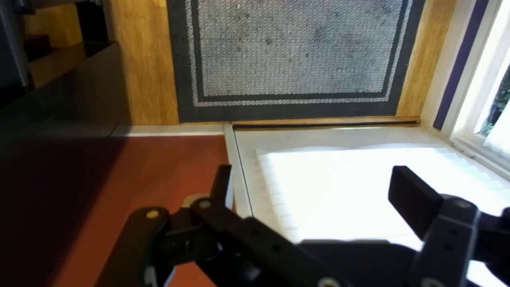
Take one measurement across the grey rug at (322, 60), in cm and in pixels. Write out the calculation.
True span ~ 116.1 cm
Edges: (173, 60), (408, 60)
Span in pixels = 408 - 173 = 235 px
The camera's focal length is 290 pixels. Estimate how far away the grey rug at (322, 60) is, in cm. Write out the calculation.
Depth = focal length * true span / span in pixels = 290 * 116.1 / 235 = 143.3 cm
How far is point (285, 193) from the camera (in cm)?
104.5
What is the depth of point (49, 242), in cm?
66.1
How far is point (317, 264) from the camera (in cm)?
7.6
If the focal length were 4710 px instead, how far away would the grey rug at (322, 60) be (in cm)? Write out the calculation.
Depth = focal length * true span / span in pixels = 4710 * 116.1 / 235 = 2326.9 cm
